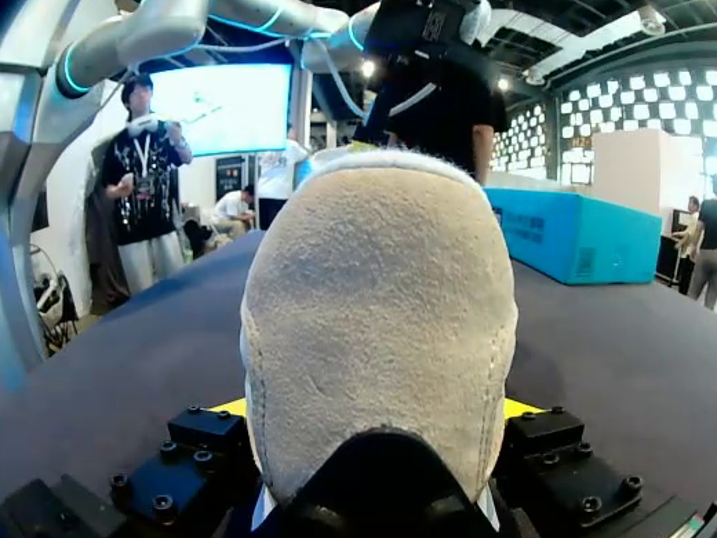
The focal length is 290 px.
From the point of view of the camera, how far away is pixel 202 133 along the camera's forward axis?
60.84 inches

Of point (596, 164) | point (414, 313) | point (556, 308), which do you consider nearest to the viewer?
point (414, 313)

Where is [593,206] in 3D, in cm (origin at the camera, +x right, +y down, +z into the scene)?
(35.2, -10.3, 32.6)

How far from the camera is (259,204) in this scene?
301.5 centimetres

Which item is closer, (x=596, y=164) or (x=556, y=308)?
(x=556, y=308)

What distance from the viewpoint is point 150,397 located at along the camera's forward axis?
0.144 meters

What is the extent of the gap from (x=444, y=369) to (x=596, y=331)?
280mm

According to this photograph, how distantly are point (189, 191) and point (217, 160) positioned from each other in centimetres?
103.7

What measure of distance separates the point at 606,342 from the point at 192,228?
3856mm

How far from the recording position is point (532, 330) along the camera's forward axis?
0.770 ft

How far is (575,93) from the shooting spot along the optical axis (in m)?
4.354

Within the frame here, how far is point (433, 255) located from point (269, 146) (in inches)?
76.94

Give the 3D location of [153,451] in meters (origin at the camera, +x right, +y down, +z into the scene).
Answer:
(-0.112, 0.093, 0.102)

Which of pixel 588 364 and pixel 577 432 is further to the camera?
pixel 588 364

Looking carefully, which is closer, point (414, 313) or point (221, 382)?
point (414, 313)

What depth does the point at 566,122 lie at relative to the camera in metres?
4.849

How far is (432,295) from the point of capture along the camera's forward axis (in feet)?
0.196

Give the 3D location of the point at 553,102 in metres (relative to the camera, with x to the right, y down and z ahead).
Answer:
(4.503, -4.082, 4.901)

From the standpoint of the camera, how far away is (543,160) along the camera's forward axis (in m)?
5.491

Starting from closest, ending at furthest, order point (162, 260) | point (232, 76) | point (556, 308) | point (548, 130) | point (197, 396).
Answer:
point (197, 396)
point (556, 308)
point (162, 260)
point (232, 76)
point (548, 130)

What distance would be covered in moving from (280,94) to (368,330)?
6.789 feet

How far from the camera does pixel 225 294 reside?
339mm

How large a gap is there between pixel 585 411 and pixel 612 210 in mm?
386
